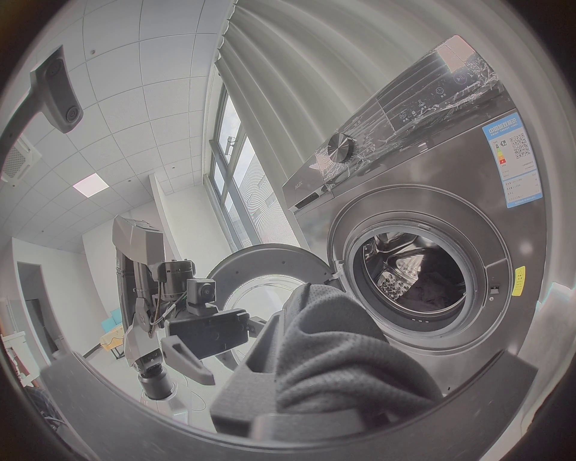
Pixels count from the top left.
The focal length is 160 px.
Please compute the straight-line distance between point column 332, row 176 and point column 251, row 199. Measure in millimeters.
2303 mm.
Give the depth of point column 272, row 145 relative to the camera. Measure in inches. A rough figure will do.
41 in.
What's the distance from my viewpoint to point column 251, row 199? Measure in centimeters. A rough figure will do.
249 cm.
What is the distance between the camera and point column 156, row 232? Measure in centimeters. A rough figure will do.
24 cm.
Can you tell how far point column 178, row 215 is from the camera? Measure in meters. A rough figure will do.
3.26 m.
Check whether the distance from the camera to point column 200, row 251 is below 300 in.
Yes.
